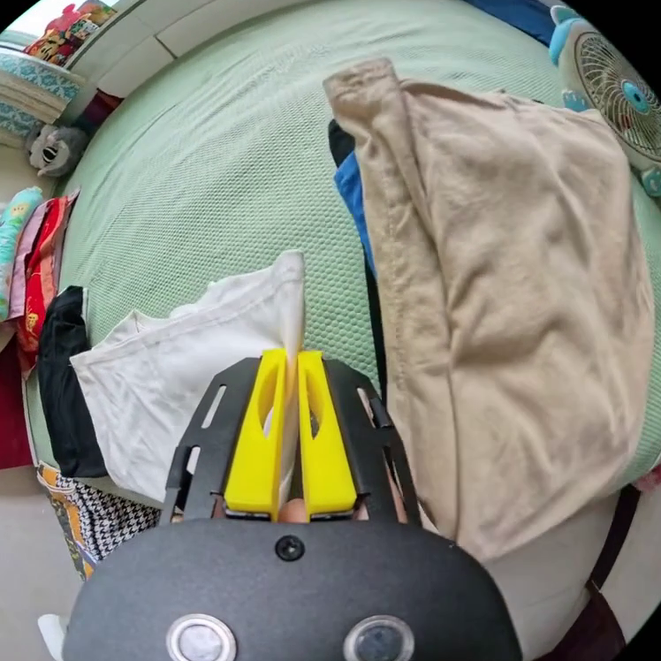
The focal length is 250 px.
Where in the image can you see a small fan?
(625,100)

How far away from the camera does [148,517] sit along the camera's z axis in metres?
0.60

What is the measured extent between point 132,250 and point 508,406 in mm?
577

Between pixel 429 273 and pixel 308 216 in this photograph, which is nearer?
pixel 429 273

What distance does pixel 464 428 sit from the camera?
0.13 meters

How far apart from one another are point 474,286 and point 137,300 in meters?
0.47

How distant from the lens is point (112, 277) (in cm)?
37.4

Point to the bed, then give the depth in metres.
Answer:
[227, 143], 0.342 metres

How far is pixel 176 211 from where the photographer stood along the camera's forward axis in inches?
13.68

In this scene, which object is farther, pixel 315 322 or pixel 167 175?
pixel 167 175

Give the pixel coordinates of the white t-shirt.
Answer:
(164,364)

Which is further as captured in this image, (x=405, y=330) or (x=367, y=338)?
(x=367, y=338)

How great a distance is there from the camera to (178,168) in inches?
14.58

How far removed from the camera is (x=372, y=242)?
0.505ft

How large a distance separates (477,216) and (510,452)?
5.40 inches

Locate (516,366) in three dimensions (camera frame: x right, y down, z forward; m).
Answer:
(0.113, 0.018, 0.126)

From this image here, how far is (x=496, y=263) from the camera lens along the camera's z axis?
125 millimetres

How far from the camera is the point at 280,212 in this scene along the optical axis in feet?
0.96

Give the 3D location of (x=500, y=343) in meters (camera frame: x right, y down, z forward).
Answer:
(0.098, 0.005, 0.125)

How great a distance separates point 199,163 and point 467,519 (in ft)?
1.88

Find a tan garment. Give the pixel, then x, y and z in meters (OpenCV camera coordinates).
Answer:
[508, 302], at (0.102, -0.018, 0.123)
